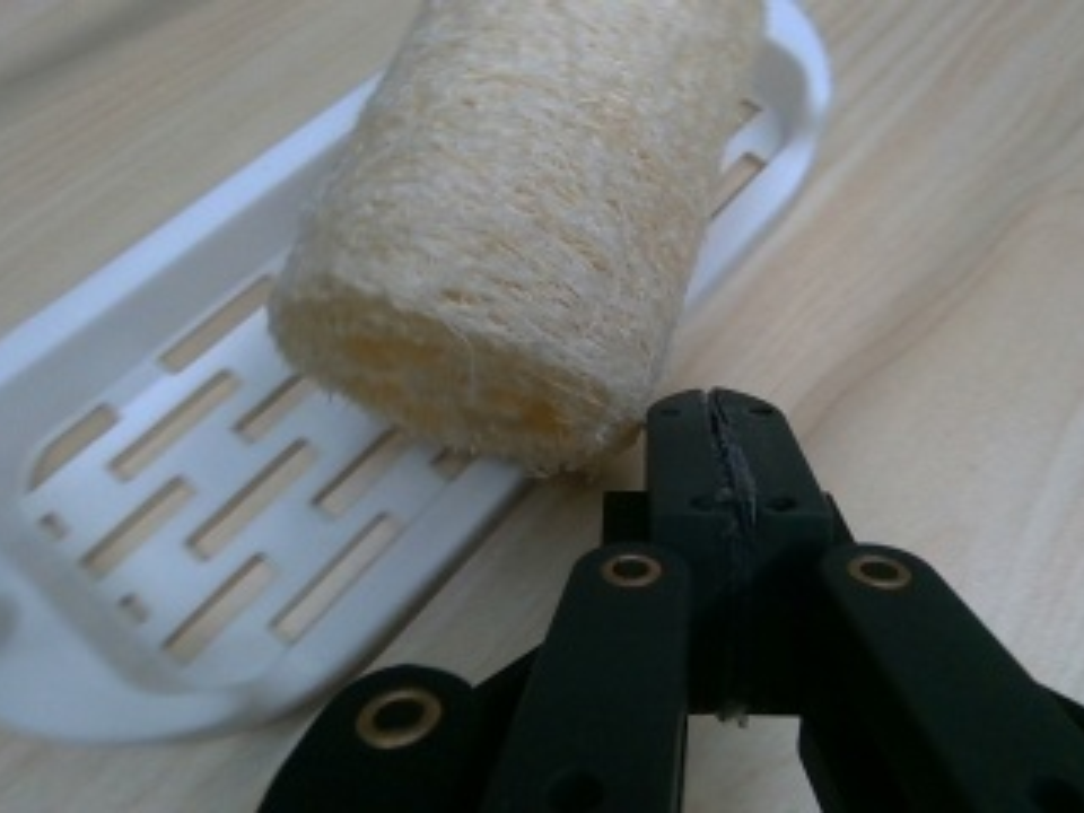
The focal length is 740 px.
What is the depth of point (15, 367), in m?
0.102
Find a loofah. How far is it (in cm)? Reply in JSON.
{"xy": [519, 218], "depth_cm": 8.7}
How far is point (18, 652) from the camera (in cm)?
8.8
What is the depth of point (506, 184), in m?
0.087
